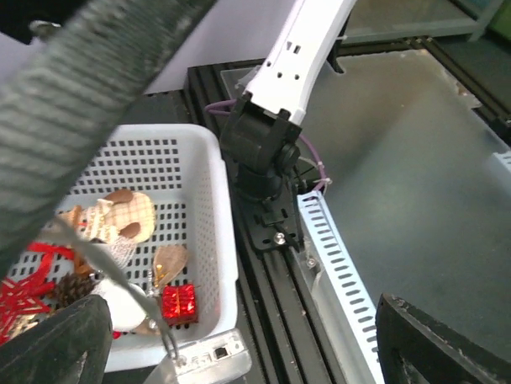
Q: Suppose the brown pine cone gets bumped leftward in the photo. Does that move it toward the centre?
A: no
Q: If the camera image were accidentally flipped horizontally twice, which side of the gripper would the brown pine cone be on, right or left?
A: left
